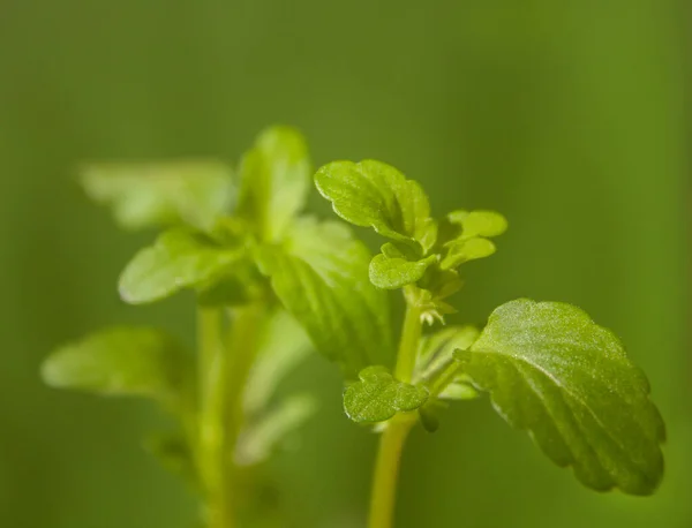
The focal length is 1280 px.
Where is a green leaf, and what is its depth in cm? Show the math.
Location: (570, 393)
Endpoints: (491, 315), (660, 479)
Apparent size = √((660 − 491)² + (479 − 315)²) = 235 px
Actual size ≈ 1.5 cm
Depth = focal length × actual size / apparent size = 1280 × 1.5 / 235 = 8.2 cm
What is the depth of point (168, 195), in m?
0.122
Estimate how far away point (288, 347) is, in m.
0.119
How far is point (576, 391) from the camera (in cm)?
8.2
